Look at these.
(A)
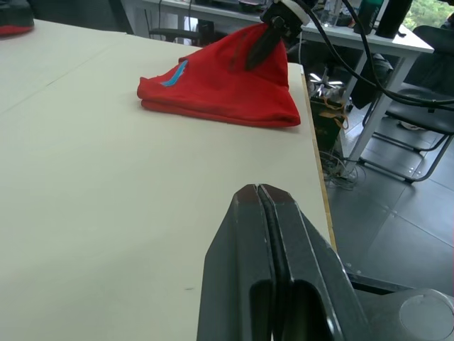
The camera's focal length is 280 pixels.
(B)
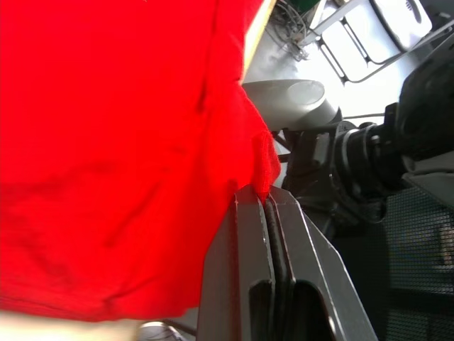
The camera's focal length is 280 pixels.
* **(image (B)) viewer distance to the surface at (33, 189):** 0.133 m
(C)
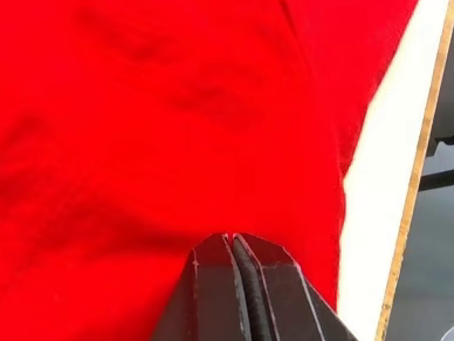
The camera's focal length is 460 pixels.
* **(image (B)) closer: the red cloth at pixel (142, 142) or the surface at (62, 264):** the surface at (62, 264)
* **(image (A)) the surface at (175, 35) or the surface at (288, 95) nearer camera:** the surface at (288, 95)
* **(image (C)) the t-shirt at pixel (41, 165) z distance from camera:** 0.094 m
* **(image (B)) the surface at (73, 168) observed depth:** 0.139 m
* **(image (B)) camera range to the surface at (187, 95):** 0.171 m
